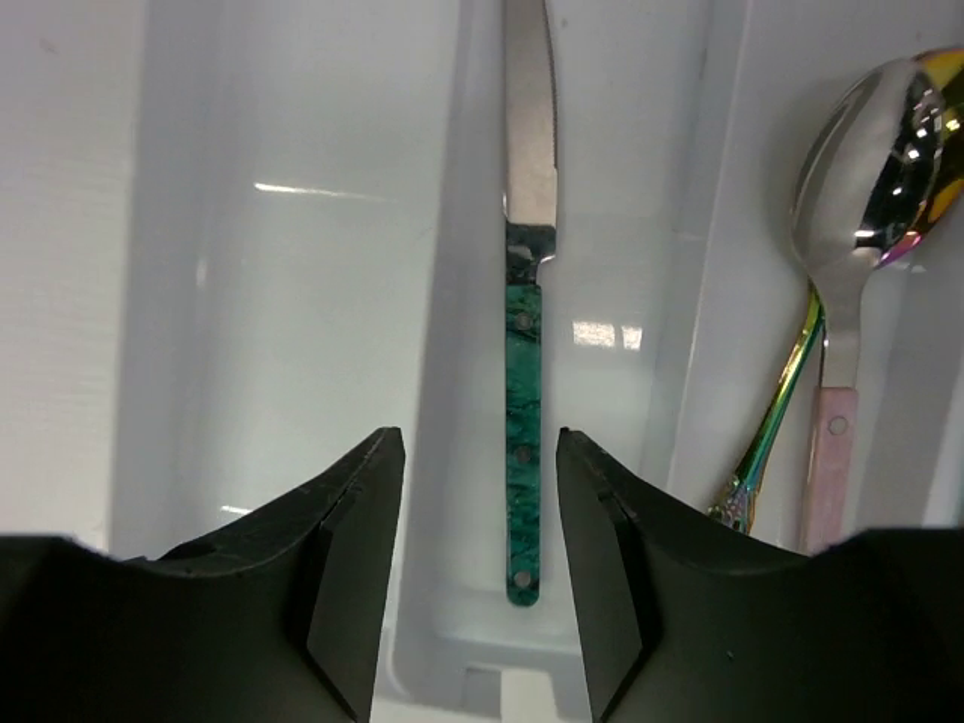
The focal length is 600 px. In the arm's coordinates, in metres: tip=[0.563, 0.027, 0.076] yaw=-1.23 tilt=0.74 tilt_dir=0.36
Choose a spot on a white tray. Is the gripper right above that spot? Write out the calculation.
White tray: at (317, 282)
Where the gripper would land: (484, 397)
Offset right in the picture ≈ -0.059 m
Offset up in the picture ≈ 0.041 m
Picture right, in the arm's axes = (cos(yaw), sin(yaw)) = (cos(-1.23), sin(-1.23)) = (0.334, -0.942)
Picture up, in the arm's axes = (-sin(yaw), cos(yaw)) = (0.942, 0.334)
Move = offset right × picture right + offset up × picture up = -0.059 × (0.334, -0.942) + 0.041 × (0.942, 0.334) = (0.019, 0.069) m
Target = tip + move = (0.563, 0.027) + (0.019, 0.069) = (0.582, 0.096) m
Distance to move = √(0.019² + 0.069²) = 0.072 m
Lined up (within 0.02 m)? 0.072 ≥ 0.02, so no
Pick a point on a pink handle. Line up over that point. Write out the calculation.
Pink handle: at (835, 420)
Where the gripper would land: (484, 397)
Offset right in the picture ≈ 0.117 m
Offset up in the picture ≈ -0.006 m
Picture right, in the arm's axes = (cos(yaw), sin(yaw)) = (cos(-1.23), sin(-1.23)) = (0.334, -0.942)
Picture up, in the arm's axes = (-sin(yaw), cos(yaw)) = (0.942, 0.334)
Move = offset right × picture right + offset up × picture up = 0.117 × (0.334, -0.942) + (-0.006) × (0.942, 0.334) = (0.033, -0.112) m
Target = tip + move = (0.563, 0.027) + (0.033, -0.112) = (0.596, -0.085) m
Distance to move = √(0.033² + (-0.112)²) = 0.117 m
Lined up already (within 0.02 m)? 0.117 ≥ 0.02, so no
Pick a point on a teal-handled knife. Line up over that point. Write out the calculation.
Teal-handled knife: at (530, 89)
Where the gripper would land: (484, 397)
Offset right in the picture ≈ 0.017 m
Offset up in the picture ≈ 0.103 m
Picture right, in the arm's axes = (cos(yaw), sin(yaw)) = (cos(-1.23), sin(-1.23)) = (0.334, -0.942)
Picture up, in the arm's axes = (-sin(yaw), cos(yaw)) = (0.942, 0.334)
Move = offset right × picture right + offset up × picture up = 0.017 × (0.334, -0.942) + 0.103 × (0.942, 0.334) = (0.103, 0.018) m
Target = tip + move = (0.563, 0.027) + (0.103, 0.018) = (0.666, 0.045) m
Distance to move = √(0.103² + 0.018²) = 0.105 m
Lined up already (within 0.02 m)? 0.105 ≥ 0.02, so no
